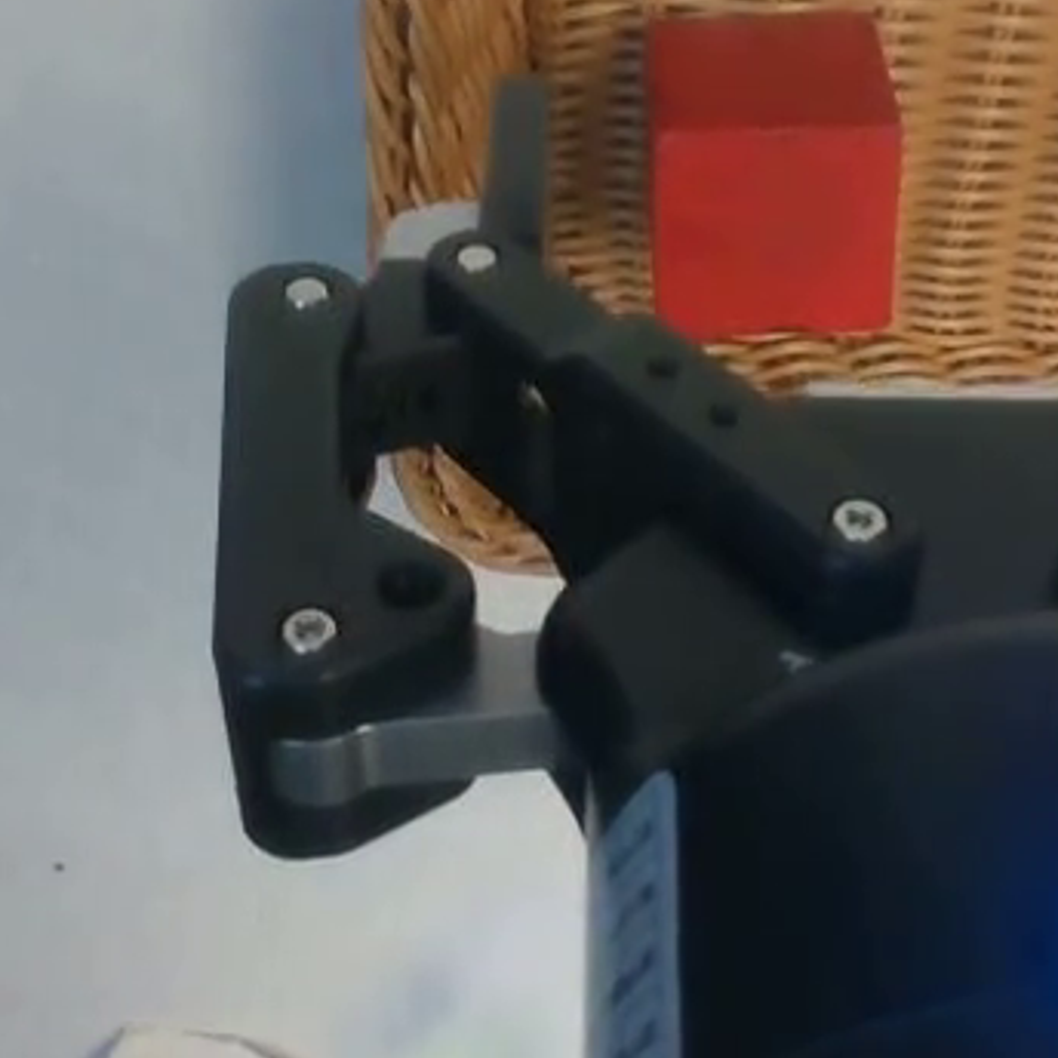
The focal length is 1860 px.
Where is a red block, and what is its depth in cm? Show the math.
Location: (773, 112)
Edge pixels: (770, 17), (781, 330)
Apparent span = √((781 − 770)² + (330 − 17)²) = 313 px
Actual span ≈ 6.6 cm
Depth = focal length × actual span / apparent span = 1860 × 6.6 / 313 = 39.2 cm
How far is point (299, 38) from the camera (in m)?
0.413
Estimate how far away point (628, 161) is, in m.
0.420
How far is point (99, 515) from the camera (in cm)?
49.7
